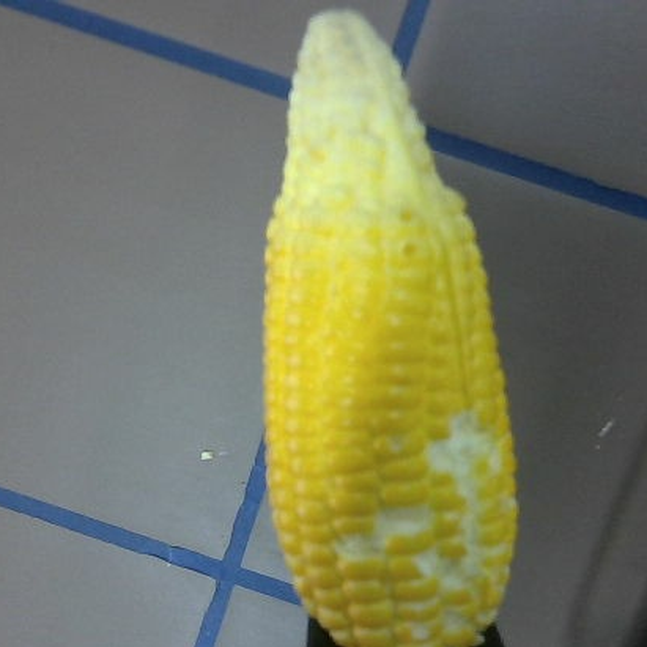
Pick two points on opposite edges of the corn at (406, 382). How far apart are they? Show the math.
Real size ≈ 4.1 cm
Edges: (264, 388), (503, 378)
Apparent size = sqrt((503 - 264)^2 + (388 - 378)^2) = 239 px
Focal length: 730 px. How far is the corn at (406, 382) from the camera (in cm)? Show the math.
Distance = focal length * real size / apparent size = 730 * 4.1 / 239 = 12.5 cm
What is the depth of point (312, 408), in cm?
11.9
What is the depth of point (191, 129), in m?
0.353
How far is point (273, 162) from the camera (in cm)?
35.3
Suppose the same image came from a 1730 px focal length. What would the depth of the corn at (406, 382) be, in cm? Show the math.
Distance = focal length * real size / apparent size = 1730 * 4.1 / 239 = 29.7 cm
